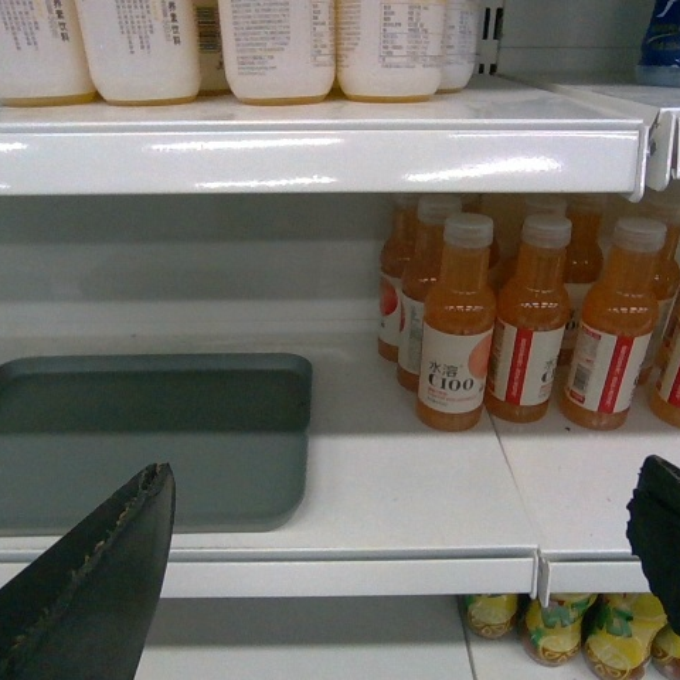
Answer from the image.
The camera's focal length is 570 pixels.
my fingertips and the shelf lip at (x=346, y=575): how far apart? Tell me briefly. About 0.336 metres from the shelf lip at (x=346, y=575).
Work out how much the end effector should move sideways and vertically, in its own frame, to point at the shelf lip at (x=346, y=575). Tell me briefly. Go 0.010 metres left and 0.276 metres down.
